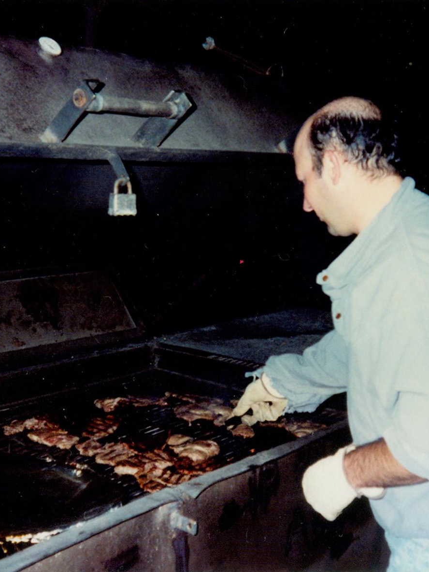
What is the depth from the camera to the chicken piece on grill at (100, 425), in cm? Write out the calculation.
Edge pixels: (82, 433), (119, 421)
Physical span across the view: about 22.7 cm
Apparent span = sqrt((119 - 82)^2 + (433 - 421)^2) = 39 px
Focal length: about 530 px
Depth = focal length * physical span / apparent span = 530 * 22.7 / 39 = 308.5 cm
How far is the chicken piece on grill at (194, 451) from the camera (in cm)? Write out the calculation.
Edge pixels: (169, 447), (219, 450)
Physical span across the view: about 26.4 cm
Apparent span = sqrt((219 - 169)^2 + (450 - 447)^2) = 50 px
Depth = focal length * physical span / apparent span = 530 * 26.4 / 50 = 279.8 cm
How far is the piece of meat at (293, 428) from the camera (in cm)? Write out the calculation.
Edge pixels: (259, 424), (318, 430)
Physical span across the view: about 34.8 cm
Apparent span = sqrt((318 - 259)^2 + (430 - 424)^2) = 59 px
Depth = focal length * physical span / apparent span = 530 * 34.8 / 59 = 312.6 cm
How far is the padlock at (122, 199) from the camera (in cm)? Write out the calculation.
Edge pixels: (122, 177), (122, 215)
Physical span across the view: about 14.5 cm
Apparent span = 215 - 177 = 38 px
Depth = focal length * physical span / apparent span = 530 * 14.5 / 38 = 202.2 cm
